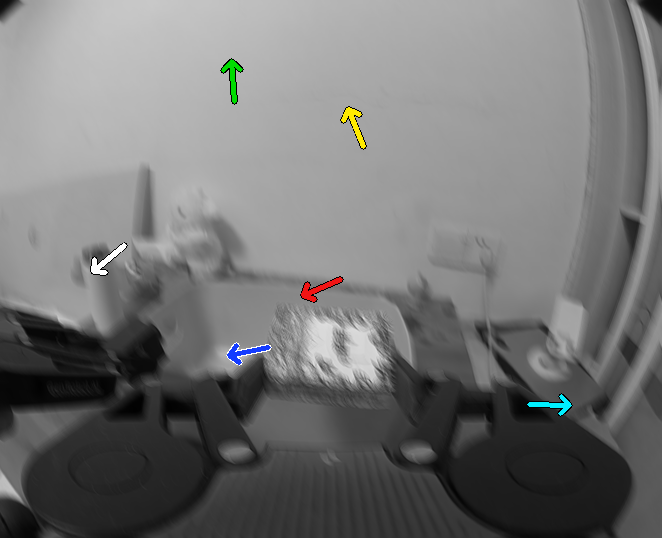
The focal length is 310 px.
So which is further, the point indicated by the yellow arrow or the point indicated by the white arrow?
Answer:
Between the point indicated by the yellow arrow and the point indicated by the white arrow, the object deeper in the scene is the point indicated by the yellow arrow.
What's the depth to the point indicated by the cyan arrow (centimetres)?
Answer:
The point indicated by the cyan arrow sits 41.0 centimetres from the camera.
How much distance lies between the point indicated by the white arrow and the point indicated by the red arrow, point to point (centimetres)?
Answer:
Between the point indicated by the white arrow and the point indicated by the red arrow, the distance is 36.6 centimetres.
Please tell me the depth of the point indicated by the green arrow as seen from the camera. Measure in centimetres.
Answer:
From the lens, the point indicated by the green arrow is about 59.1 centimetres away.
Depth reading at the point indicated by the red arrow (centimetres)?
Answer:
The camera is separated from the point indicated by the red arrow by 41.8 centimetres.
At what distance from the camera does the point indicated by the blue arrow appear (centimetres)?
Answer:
The camera sees the point indicated by the blue arrow at a depth of 44.8 centimetres.
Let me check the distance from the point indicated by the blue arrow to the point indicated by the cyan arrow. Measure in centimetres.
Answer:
The distance of the point indicated by the blue arrow from the point indicated by the cyan arrow is about 60.5 centimetres.
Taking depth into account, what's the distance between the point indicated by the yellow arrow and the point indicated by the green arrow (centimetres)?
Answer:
The segment joining the point indicated by the yellow arrow and the point indicated by the green arrow has a length of 33.8 centimetres.
